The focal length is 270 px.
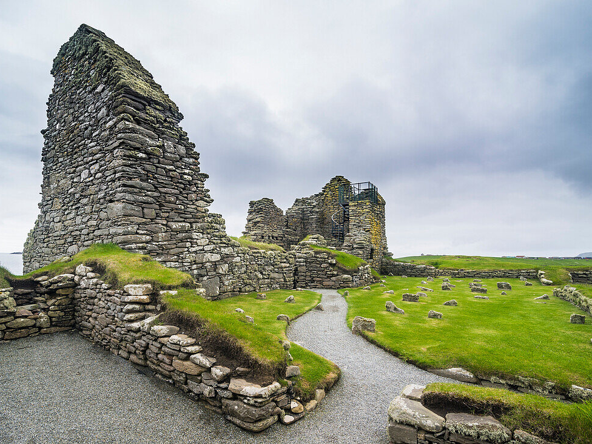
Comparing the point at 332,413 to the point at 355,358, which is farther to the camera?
the point at 355,358

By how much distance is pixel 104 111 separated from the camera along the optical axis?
10.1 metres

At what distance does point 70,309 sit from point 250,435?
7250mm

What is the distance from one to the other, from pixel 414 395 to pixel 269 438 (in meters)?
2.46

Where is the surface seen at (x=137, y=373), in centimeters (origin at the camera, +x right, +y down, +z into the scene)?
(-349, 335, 571)

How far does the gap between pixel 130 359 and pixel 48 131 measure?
43.9 feet

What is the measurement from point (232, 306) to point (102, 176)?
6.96m

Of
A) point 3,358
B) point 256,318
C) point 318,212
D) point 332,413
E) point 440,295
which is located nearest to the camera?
point 332,413

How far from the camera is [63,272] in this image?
8.22 meters

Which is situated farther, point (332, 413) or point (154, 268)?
point (154, 268)

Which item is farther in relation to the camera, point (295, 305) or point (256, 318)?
point (295, 305)

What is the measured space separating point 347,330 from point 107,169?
10412 millimetres

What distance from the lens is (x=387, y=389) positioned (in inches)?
227

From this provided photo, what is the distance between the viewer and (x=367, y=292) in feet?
53.6

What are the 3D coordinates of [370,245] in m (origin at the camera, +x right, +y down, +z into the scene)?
(6.70, 2.18, 24.88)

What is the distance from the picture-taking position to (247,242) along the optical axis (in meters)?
16.4

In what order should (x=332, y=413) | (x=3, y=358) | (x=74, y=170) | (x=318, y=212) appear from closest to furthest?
1. (x=332, y=413)
2. (x=3, y=358)
3. (x=74, y=170)
4. (x=318, y=212)

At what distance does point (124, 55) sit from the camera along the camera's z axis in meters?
11.5

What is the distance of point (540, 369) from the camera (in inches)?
231

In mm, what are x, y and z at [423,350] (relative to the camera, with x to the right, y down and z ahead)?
(3311, 3396, 7233)

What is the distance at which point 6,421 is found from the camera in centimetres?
403

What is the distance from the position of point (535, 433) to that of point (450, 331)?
5.36 m

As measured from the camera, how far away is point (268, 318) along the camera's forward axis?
9.72 metres
